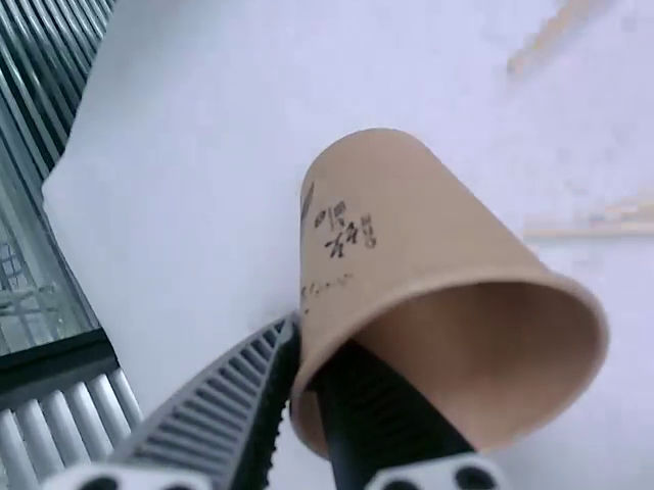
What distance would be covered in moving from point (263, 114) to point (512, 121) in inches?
6.21

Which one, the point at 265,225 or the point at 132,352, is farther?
the point at 132,352

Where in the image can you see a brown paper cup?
(410, 254)

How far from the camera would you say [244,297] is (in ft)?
1.127

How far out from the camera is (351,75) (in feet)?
0.832

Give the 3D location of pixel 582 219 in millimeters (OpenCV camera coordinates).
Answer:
(112, -11, 202)

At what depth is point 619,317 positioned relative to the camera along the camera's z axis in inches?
7.77

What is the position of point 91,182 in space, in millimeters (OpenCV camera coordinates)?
(-238, -64, 469)

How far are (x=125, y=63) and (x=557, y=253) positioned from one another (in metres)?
0.370

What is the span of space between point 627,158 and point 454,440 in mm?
158

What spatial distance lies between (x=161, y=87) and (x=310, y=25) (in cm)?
15.9

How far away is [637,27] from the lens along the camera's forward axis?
0.574 ft

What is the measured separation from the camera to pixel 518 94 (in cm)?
20.6

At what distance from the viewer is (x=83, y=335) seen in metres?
0.496

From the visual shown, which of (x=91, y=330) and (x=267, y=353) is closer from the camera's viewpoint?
(x=267, y=353)

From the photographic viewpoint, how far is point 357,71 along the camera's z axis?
25.1 cm

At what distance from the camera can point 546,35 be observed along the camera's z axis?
198 mm

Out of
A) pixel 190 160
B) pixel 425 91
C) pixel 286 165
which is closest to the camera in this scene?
pixel 425 91
